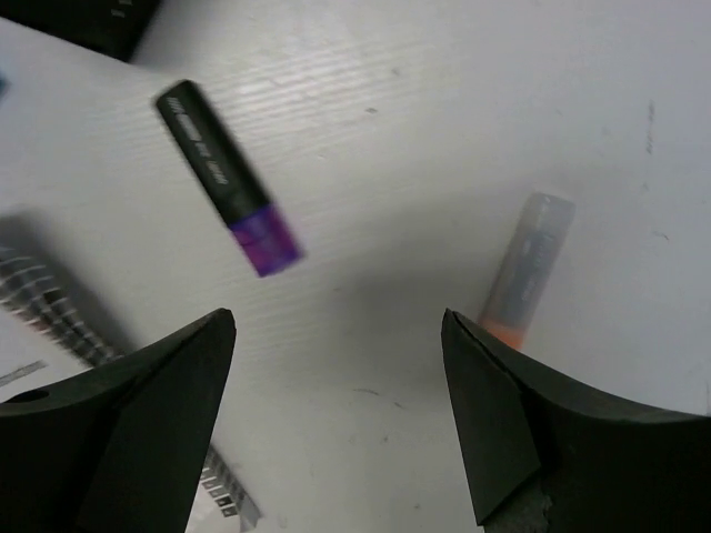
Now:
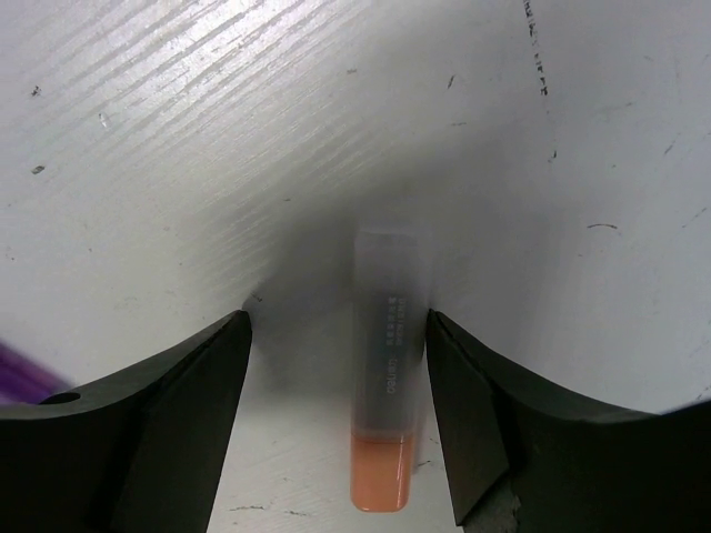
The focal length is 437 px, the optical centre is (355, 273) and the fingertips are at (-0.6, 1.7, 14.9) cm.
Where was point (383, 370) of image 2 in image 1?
[524, 283]
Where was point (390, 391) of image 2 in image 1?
[523, 298]
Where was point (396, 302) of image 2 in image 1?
[547, 239]
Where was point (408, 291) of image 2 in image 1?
[556, 235]
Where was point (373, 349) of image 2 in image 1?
[524, 267]
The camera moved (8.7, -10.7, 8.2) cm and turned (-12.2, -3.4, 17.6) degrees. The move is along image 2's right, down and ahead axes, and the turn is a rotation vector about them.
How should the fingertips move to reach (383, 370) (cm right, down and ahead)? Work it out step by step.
In image 1: (524, 283)
Lens distortion: small
Without the rotation = (524, 283) rotated by (12.2, 3.4, -17.6) degrees = (540, 130)
Disparity in y = 130 − 370 = -240 px
Pixels from centre = 130 − 273 = -143 px
Depth = (focal length × move down − pixels from centre × move ahead) ÷ disparity = (437 × (-10.7) − (-143) × 8.2) ÷ (-240) = (-4675.9 − (-1172.6)) ÷ (-240) = -3503.3 ÷ (-240) = 14.6 cm
Right of the camera = (x − centre x) × depth ÷ focal length = (383 − 355) × 14.6 ÷ 437 = 0.9 cm
Down from the camera = (y − centre y) × depth ÷ focal length = (370 − 273) × 14.6 ÷ 437 = 3.2 cm
Offset = (right, down, depth) − fingertips = (0.9, 3.2, 14.6) − (-0.6, 1.7, 14.9) = (1.5, 1.5, -0.3) cm
Is that point where the fingertips would close? yes
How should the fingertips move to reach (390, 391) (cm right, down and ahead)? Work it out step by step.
In image 1: (523, 298)
Lens distortion: small
Without the rotation = (523, 298) rotated by (12.2, 3.4, -17.6) degrees = (543, 146)
Disparity in y = 146 − 391 = -245 px
Pixels from centre = 146 − 273 = -127 px
Depth = (focal length × move down − pixels from centre × move ahead) ÷ disparity = (437 × (-10.7) − (-127) × 8.2) ÷ (-245) = (-4675.9 − (-1041.4)) ÷ (-245) = -3634.5 ÷ (-245) = 14.8 cm
Right of the camera = (x − centre x) × depth ÷ focal length = (390 − 355) × 14.8 ÷ 437 = 1.2 cm
Down from the camera = (y − centre y) × depth ÷ focal length = (391 − 273) × 14.8 ÷ 437 = 4.0 cm
Offset = (right, down, depth) − fingertips = (1.2, 4.0, 14.8) − (-0.6, 1.7, 14.9) = (1.8, 2.3, -0.1) cm
Is that point where the fingertips would close? maybe
